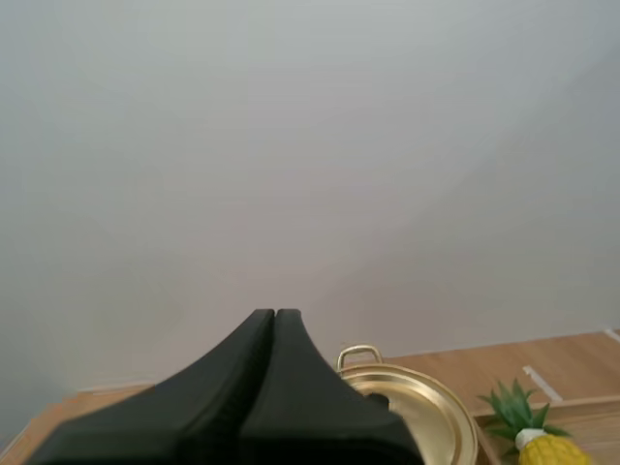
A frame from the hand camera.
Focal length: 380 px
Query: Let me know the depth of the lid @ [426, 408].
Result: approx. 0.364 m
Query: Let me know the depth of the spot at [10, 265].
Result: approx. 0.480 m
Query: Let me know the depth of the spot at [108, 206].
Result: approx. 0.466 m
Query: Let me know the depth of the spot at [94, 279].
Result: approx. 0.495 m
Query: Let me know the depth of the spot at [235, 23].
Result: approx. 0.412 m
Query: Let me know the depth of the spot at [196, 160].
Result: approx. 0.456 m
